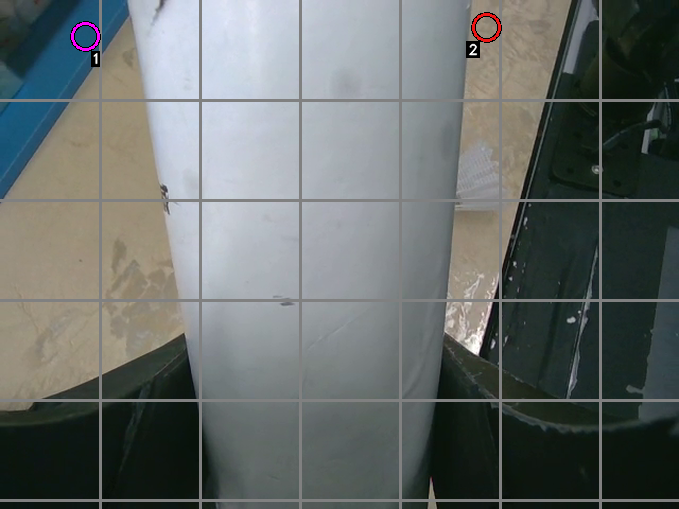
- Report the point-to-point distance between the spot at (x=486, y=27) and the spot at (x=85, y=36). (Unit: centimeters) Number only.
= 45.3
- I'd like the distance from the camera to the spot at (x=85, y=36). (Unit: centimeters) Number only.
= 46.8
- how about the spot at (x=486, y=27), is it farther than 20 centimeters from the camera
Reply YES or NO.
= YES
